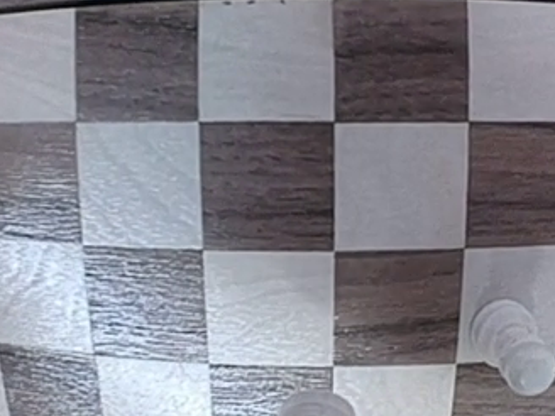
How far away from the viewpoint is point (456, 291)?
0.431 feet

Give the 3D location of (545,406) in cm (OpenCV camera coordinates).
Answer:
(7.0, 5.4, 13.5)

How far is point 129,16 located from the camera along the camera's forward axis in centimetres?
12.5

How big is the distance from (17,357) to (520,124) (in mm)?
142

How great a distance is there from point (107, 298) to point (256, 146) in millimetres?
54

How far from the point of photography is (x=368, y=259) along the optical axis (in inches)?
5.17

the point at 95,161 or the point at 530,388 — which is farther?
the point at 95,161

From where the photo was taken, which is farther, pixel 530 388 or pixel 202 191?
pixel 202 191

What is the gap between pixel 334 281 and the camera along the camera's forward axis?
0.436ft

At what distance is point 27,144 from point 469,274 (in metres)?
0.11

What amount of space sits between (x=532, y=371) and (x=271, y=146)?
7.4cm

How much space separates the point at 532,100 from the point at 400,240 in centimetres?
4.5

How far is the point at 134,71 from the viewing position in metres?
0.13

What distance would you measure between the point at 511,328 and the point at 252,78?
0.08 metres

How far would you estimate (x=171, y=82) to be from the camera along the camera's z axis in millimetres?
127

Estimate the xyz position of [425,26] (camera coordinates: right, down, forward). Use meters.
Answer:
(0.033, -0.040, 0.121)

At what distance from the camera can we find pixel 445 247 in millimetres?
130

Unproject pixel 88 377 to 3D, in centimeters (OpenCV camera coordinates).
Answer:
(-5.0, 4.6, 14.3)

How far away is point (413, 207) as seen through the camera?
0.13 meters

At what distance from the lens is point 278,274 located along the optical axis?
134 mm
